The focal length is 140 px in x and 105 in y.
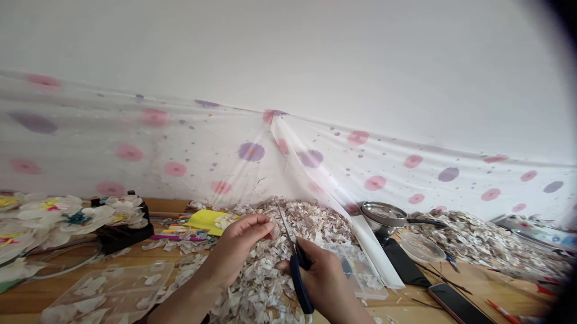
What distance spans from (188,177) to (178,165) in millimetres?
72

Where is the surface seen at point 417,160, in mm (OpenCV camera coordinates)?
(521, -14, 581)

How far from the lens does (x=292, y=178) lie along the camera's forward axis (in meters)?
0.555

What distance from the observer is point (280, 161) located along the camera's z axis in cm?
52.6

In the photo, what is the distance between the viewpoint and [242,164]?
523 millimetres

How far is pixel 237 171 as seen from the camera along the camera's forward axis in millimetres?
533

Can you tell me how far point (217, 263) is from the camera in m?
0.173

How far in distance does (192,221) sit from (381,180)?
0.743m

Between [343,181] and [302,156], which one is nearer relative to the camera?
[302,156]

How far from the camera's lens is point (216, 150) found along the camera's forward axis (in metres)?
0.499

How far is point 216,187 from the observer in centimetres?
55.5

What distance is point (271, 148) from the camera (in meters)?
0.504

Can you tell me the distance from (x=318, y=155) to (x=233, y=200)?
0.420 metres

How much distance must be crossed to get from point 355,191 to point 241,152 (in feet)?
1.675

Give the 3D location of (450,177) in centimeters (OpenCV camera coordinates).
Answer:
(72.6, 8.7, 63.9)

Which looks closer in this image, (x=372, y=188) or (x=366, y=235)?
(x=366, y=235)

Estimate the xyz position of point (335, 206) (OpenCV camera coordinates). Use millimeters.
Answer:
(168, 212, 521)

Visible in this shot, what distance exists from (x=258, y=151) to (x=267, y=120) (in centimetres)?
14.7

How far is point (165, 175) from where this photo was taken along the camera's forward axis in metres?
0.531

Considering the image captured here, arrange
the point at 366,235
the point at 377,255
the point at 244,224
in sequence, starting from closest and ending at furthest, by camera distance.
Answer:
the point at 244,224 → the point at 377,255 → the point at 366,235

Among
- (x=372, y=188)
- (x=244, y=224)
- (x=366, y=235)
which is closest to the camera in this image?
(x=244, y=224)

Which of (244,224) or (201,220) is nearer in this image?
(244,224)

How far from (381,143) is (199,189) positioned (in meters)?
0.746
